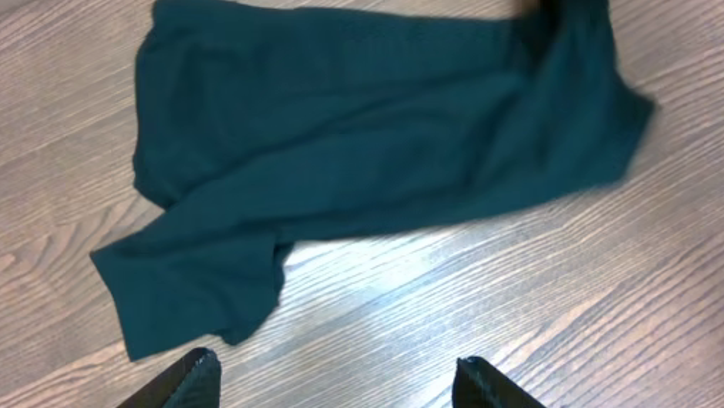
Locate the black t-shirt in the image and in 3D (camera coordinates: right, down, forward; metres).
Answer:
(368, 166), at (0.006, -0.037, 0.453)

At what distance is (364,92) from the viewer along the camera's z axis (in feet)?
1.543

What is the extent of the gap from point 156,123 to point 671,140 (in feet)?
1.698

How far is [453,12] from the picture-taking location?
498 mm

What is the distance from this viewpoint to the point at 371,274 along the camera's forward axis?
0.437 meters

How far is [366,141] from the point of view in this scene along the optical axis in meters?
0.457

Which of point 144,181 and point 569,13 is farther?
point 569,13

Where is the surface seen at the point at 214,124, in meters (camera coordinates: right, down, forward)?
(-0.148, -0.079, 0.459)

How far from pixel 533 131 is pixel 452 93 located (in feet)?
0.288

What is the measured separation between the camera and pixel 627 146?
1.535 ft

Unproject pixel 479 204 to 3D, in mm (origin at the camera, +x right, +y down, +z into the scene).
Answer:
(110, 1, 442)

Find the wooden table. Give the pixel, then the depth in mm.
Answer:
(482,307), 435 mm

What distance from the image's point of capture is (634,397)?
0.423 m

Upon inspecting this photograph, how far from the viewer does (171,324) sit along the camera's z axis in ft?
1.357

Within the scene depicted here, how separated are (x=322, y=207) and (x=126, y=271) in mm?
191

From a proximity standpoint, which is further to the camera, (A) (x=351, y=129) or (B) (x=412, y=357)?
(A) (x=351, y=129)

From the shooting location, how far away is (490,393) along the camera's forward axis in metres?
0.075

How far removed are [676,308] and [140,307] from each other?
19.56 inches

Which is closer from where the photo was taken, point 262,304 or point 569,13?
point 262,304
